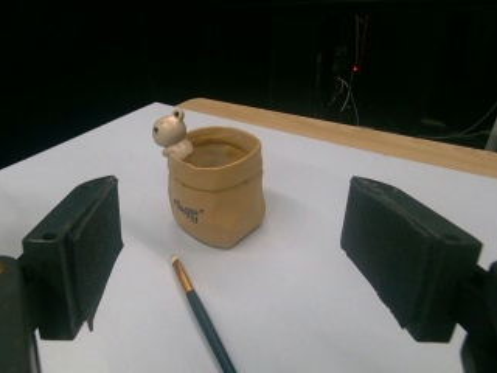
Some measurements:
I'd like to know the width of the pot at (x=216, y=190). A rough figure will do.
8 cm
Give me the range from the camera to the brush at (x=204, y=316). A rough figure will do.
22 cm
